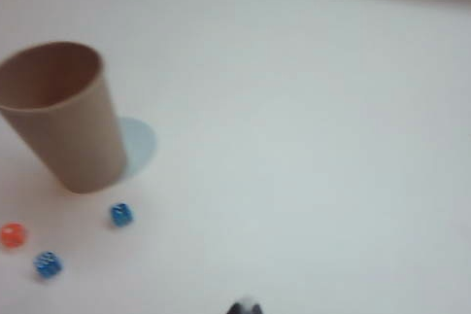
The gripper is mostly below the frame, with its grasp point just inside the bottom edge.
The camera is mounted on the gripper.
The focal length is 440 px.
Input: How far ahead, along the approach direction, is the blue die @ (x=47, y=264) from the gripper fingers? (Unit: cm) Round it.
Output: approximately 13 centimeters
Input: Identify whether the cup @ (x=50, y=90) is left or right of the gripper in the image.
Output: left
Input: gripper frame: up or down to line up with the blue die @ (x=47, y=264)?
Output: down
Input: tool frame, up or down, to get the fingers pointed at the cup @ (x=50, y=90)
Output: down
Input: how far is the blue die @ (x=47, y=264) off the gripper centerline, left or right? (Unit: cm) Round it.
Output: 15 centimeters left
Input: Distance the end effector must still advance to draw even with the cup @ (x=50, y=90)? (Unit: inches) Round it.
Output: approximately 9 inches
